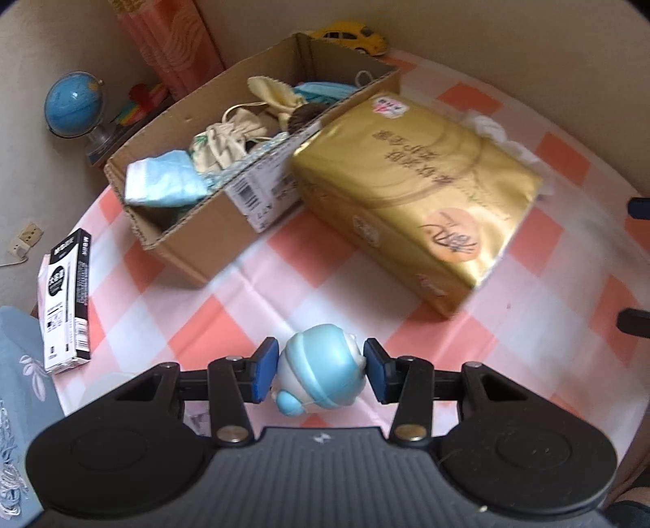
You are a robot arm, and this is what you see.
Distance between point (x=433, y=247) and point (x=336, y=328) please
Give it in cm.
About 5.9 centimetres.
Is point (x=336, y=328) in front of point (x=85, y=275), as seen from the camera? (yes/no)
Yes.
Point (x=321, y=210) — depth? Give it in cm.
About 20.5 centimetres.
please estimate depth for point (x=85, y=325)
Give it in cm.
About 22.6 centimetres.
Please compute the straight-line distance between point (x=287, y=232) and point (x=85, y=325). Give it in cm.
About 22.0 centimetres.
What's farther from the viewpoint: point (x=287, y=232) or point (x=399, y=99)?
Point (x=287, y=232).
What's the z-distance of point (x=433, y=247) from the camera? Give it in cm.
About 13.5 centimetres.
How far is it from point (x=85, y=275) over to point (x=321, y=210)? Give it in cm.
About 25.8 centimetres.
